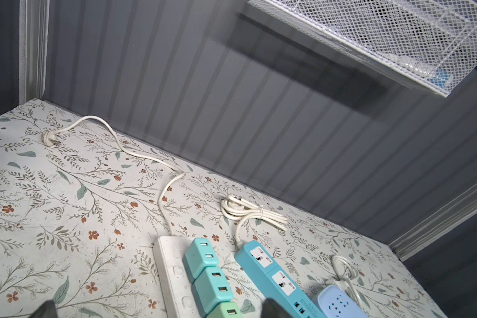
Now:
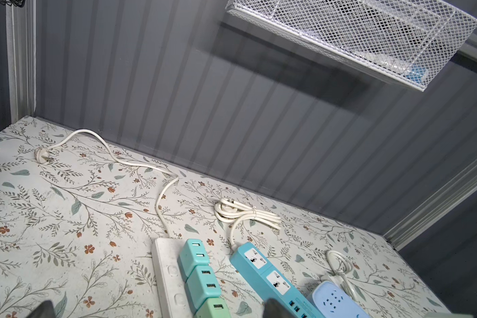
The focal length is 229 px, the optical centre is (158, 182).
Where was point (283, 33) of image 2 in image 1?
[304, 28]
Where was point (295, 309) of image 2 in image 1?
[300, 310]
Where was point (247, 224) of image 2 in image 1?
[252, 223]
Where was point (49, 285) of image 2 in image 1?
[51, 268]
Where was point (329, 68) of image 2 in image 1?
[347, 69]
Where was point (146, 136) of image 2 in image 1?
[154, 128]
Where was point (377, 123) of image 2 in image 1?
[392, 129]
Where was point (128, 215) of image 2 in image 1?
[133, 204]
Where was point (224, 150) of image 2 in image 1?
[233, 147]
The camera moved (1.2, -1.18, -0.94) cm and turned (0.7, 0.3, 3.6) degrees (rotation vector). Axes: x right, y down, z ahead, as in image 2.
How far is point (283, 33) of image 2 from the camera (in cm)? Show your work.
In image 1: (304, 28)
Lens distortion: small, but non-square pixels can throw off triangulation
Depth ≈ 42.2 cm
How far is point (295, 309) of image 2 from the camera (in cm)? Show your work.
In image 1: (300, 310)
Lens distortion: small, but non-square pixels can throw off triangulation
Depth ≈ 36.7 cm
